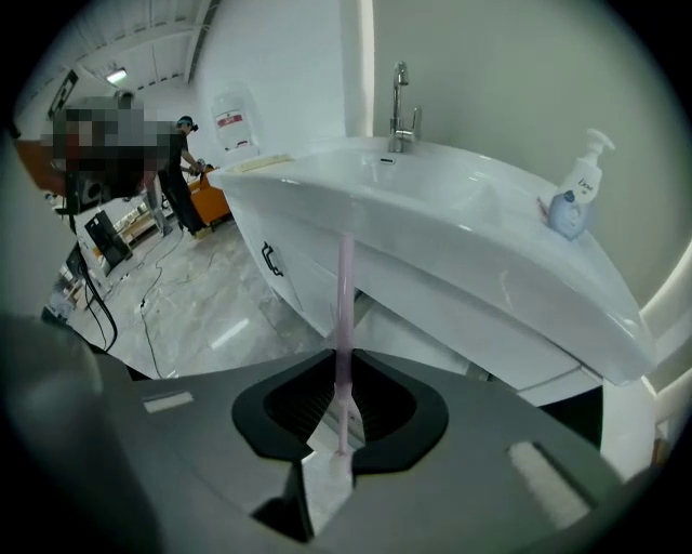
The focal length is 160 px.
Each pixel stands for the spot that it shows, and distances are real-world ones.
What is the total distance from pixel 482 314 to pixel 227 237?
2029 mm

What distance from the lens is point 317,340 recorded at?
30.82 inches

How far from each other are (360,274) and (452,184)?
37.1 cm

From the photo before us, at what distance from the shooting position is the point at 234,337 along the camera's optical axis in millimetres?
796

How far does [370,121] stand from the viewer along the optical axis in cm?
58.4

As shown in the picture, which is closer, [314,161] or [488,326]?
[488,326]

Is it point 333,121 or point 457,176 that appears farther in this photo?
point 333,121

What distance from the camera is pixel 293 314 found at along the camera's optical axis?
89.3 cm

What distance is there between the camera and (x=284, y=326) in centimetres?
84.6

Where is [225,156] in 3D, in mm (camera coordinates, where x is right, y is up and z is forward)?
(-1011, 950, 992)

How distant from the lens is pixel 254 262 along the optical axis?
47.95 inches

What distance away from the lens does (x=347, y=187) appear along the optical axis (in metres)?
0.137

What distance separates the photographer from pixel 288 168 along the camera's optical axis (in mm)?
474

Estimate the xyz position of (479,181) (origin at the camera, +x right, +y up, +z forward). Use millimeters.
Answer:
(330, 225, 312)

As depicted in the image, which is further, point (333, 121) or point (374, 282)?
point (333, 121)

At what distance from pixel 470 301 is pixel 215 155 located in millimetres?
1888

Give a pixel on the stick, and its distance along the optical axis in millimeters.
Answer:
(346, 325), 110 millimeters

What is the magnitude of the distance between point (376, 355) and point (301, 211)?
0.179 m
